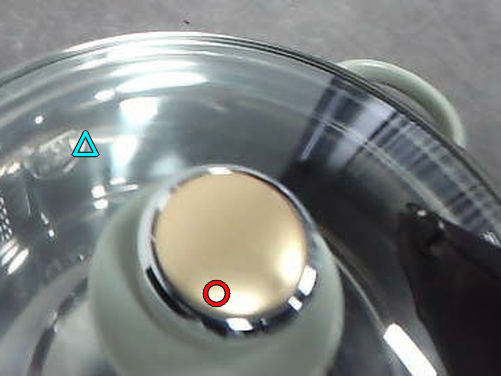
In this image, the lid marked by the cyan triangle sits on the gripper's left.
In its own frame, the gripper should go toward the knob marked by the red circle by 0.3 inches to the right and 1.0 inches down.
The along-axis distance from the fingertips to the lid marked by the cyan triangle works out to 5.0 inches.
